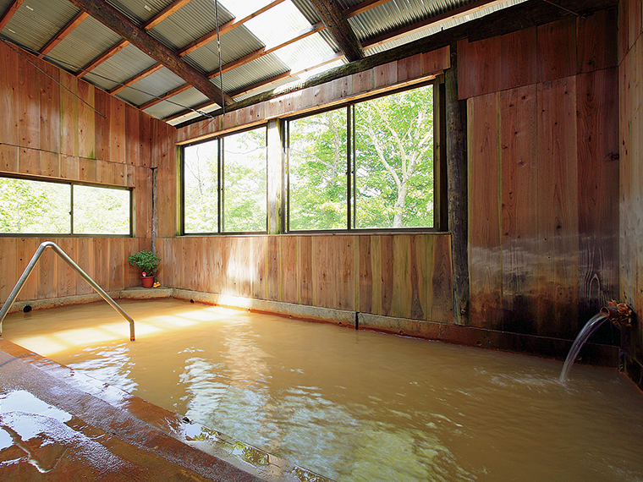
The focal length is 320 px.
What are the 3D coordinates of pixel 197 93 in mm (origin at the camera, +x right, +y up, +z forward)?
(-2018, 2403, 5141)

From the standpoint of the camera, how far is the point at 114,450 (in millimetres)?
946

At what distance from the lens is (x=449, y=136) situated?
3055 mm

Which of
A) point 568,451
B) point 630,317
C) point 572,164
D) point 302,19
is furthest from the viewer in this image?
point 302,19

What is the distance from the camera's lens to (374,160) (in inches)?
161

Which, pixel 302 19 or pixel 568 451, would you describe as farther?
pixel 302 19

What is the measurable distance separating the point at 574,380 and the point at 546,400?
47cm

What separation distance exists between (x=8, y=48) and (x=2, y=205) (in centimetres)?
219

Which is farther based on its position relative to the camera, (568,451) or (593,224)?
(593,224)

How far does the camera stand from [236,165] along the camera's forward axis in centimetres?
520

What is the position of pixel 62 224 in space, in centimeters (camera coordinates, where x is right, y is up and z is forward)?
(-407, 26, 495)

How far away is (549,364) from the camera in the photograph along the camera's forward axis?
2.48 metres

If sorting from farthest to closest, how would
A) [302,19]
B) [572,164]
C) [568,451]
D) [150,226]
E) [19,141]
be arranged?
[150,226] → [19,141] → [302,19] → [572,164] → [568,451]

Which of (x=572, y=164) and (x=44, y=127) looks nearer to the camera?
(x=572, y=164)

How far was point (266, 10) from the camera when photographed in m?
3.59

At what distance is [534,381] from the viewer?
2148 millimetres

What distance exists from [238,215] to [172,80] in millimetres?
2340

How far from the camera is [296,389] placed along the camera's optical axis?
204 centimetres

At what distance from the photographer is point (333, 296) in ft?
12.5

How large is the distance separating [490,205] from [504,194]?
14cm

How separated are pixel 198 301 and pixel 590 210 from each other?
518 centimetres

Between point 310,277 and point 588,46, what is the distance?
3353mm

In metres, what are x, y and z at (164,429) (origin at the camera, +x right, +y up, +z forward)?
(-0.55, -0.66, 1.11)
